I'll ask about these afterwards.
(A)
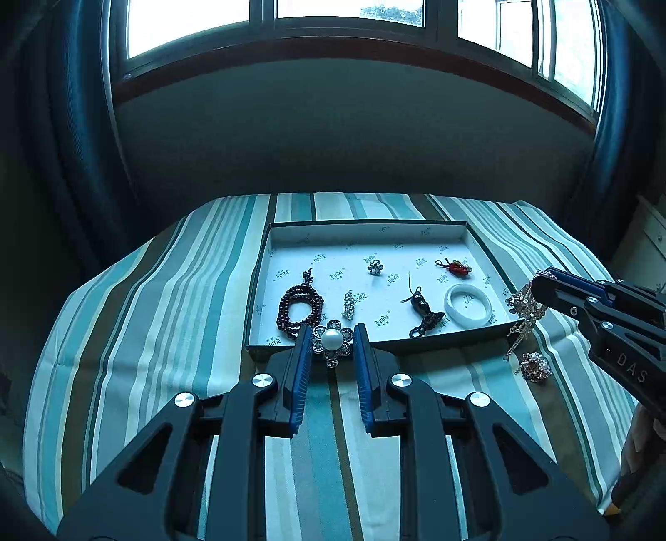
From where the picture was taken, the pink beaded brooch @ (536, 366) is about 211 millimeters away.
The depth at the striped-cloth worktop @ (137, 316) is 274 millimeters.
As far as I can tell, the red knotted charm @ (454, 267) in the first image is 337 millimeters from the camera.
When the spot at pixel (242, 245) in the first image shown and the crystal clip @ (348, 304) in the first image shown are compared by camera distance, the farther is the spot at pixel (242, 245) in the first image shown.
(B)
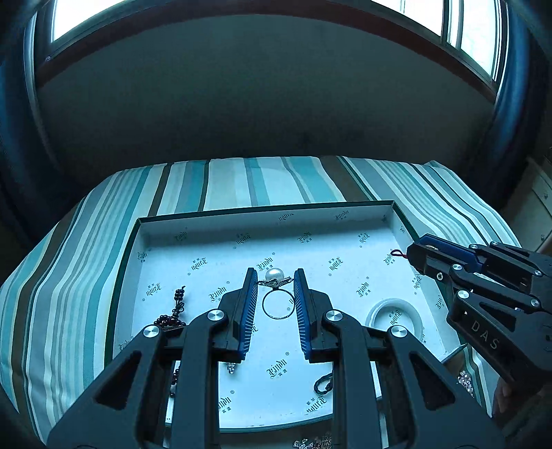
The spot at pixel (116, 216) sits 279 millimeters from the camera.
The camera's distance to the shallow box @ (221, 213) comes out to 227 millimeters.
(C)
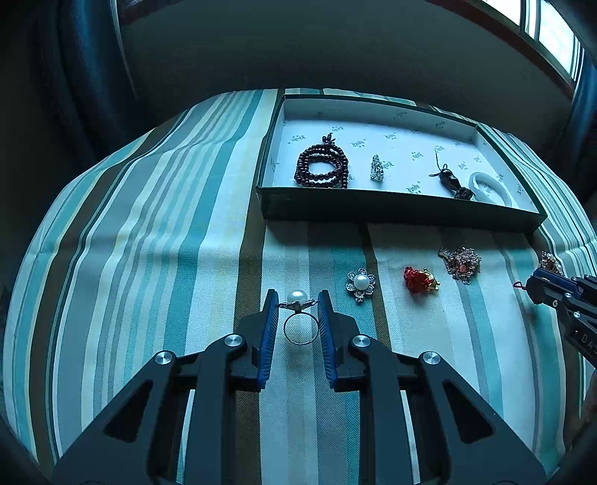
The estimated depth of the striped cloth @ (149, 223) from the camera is 183 millimeters.
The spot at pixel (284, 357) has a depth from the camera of 122 millimeters.
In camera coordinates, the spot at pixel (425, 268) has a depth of 155 millimeters.
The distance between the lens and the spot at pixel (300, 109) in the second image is 548 millimeters.
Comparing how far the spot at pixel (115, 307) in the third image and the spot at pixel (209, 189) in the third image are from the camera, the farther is the spot at pixel (209, 189) in the third image.
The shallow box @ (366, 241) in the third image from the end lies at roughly 393 millimeters from the camera.
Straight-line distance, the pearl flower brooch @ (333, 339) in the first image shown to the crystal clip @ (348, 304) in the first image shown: 172 millimeters.
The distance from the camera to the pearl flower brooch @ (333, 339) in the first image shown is 118 millimeters.
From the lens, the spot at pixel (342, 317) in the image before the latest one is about 75 millimeters away.
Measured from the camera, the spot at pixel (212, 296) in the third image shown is 145 millimeters away.
